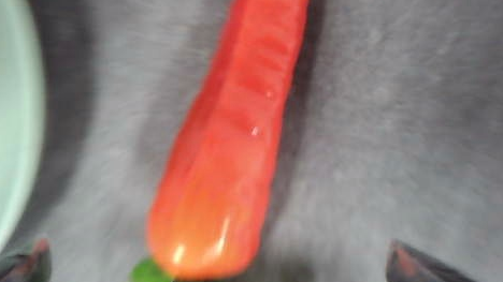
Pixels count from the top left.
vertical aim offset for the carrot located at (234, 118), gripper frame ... Up 0.025 meters
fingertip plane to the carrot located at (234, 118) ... 0.046 meters
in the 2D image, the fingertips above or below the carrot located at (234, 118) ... Below
